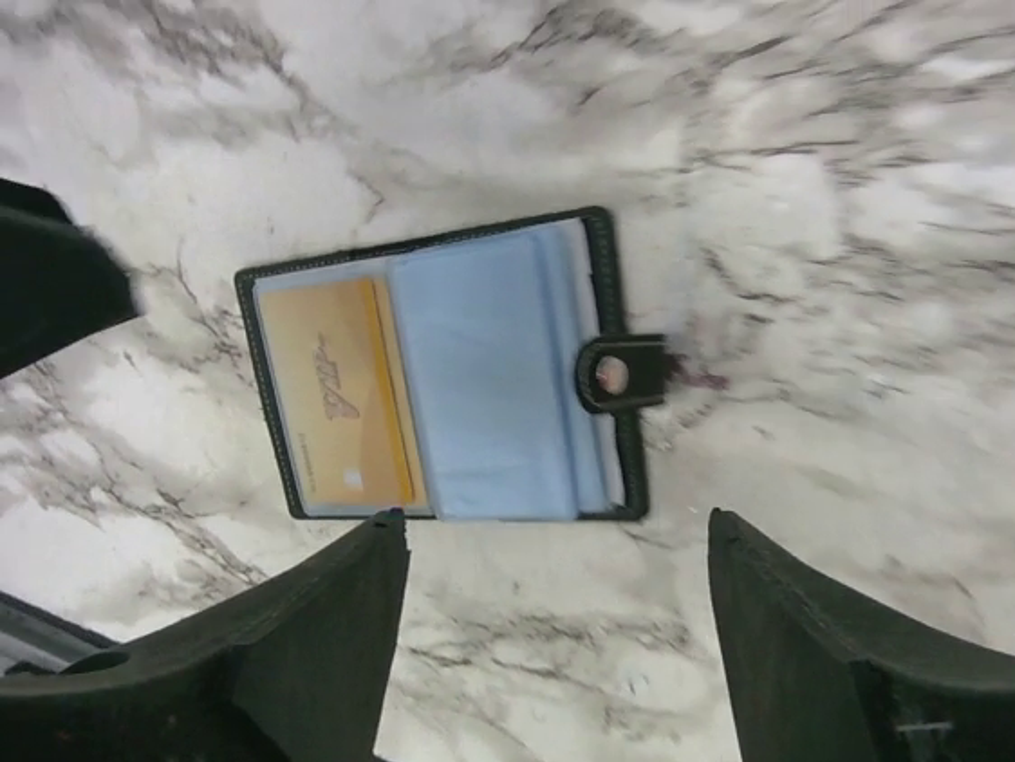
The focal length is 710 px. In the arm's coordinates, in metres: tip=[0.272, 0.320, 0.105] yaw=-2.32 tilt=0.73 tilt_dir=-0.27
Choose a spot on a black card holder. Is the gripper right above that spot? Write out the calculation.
Black card holder: at (620, 369)
Going straight down, the gripper lands at: (677, 435)
Gap right in the image ~ -0.006 m
Gap up in the image ~ 0.026 m
Image right, in the arm's axes = (cos(yaw), sin(yaw)) = (cos(-2.32), sin(-2.32)) = (-0.681, -0.732)
Image up, in the arm's axes = (-sin(yaw), cos(yaw)) = (0.732, -0.681)
Move = gap right * image right + gap up * image up = -0.006 * (-0.681, -0.732) + 0.026 * (0.732, -0.681) = (0.023, -0.013) m
Target = tip + move = (0.272, 0.320) + (0.023, -0.013) = (0.295, 0.307) m
Distance to move = sqrt(0.023**2 + (-0.013)**2) = 0.026 m
Lined up (within 0.02 m)? 0.026 >= 0.02, so no
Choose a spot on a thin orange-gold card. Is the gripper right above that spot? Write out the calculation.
Thin orange-gold card: at (331, 338)
Going straight down, the gripper lands at: (677, 435)
Gap right in the image ~ -0.131 m
Gap up in the image ~ 0.031 m
Image right, in the arm's axes = (cos(yaw), sin(yaw)) = (cos(-2.32), sin(-2.32)) = (-0.681, -0.732)
Image up, in the arm's axes = (-sin(yaw), cos(yaw)) = (0.732, -0.681)
Move = gap right * image right + gap up * image up = -0.131 * (-0.681, -0.732) + 0.031 * (0.732, -0.681) = (0.112, 0.075) m
Target = tip + move = (0.272, 0.320) + (0.112, 0.075) = (0.384, 0.395) m
Distance to move = sqrt(0.112**2 + 0.075**2) = 0.135 m
Lined up (within 0.02 m)? 0.135 >= 0.02, so no
